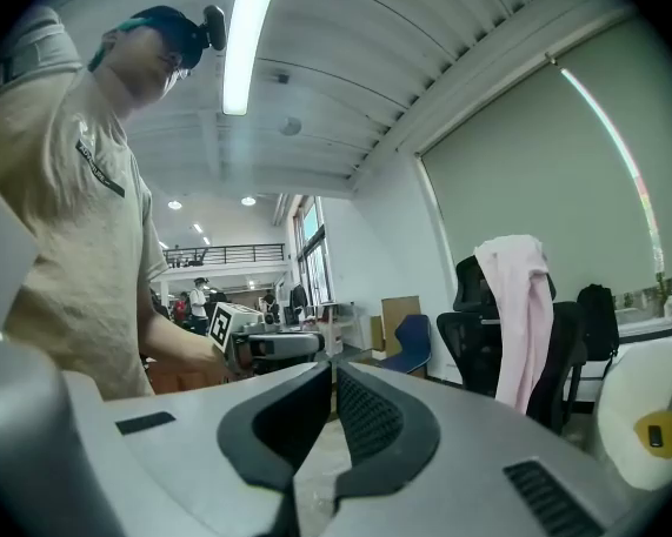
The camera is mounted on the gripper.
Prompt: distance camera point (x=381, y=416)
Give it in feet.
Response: 0.2 feet

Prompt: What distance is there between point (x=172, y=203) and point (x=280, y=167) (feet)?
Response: 17.2 feet

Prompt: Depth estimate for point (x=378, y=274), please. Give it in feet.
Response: 7.6 feet

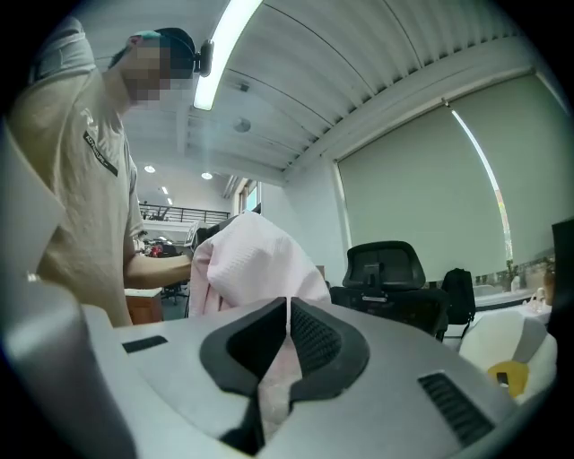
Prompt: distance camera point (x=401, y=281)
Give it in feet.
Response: 1.2 feet

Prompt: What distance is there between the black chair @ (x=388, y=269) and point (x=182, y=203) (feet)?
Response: 21.7 feet

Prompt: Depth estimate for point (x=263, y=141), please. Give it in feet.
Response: 6.0 feet

